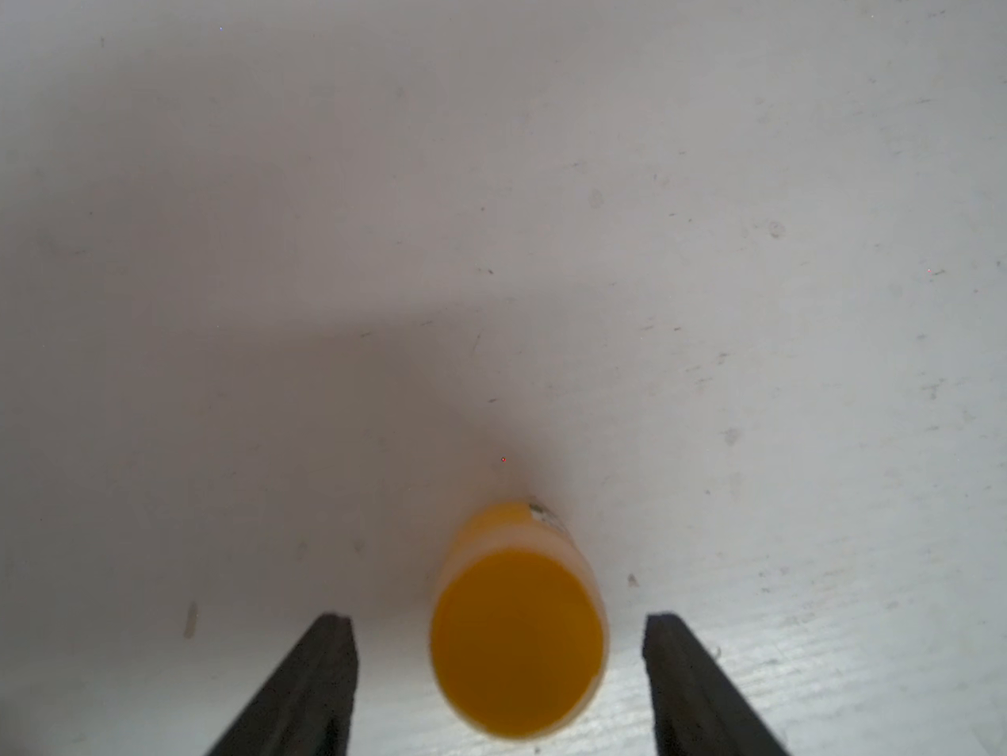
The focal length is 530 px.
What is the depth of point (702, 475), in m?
0.130
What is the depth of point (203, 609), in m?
0.127
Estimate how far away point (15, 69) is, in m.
0.137
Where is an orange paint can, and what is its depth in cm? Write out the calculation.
Pixel: (516, 652)
Edge pixels: (430, 620), (605, 620)
Apparent span = 605 − 430 = 175 px
Real span ≈ 3.1 cm
Distance from the camera = focal length × real span ÷ apparent span = 530 × 3.1 ÷ 175 = 9.4 cm
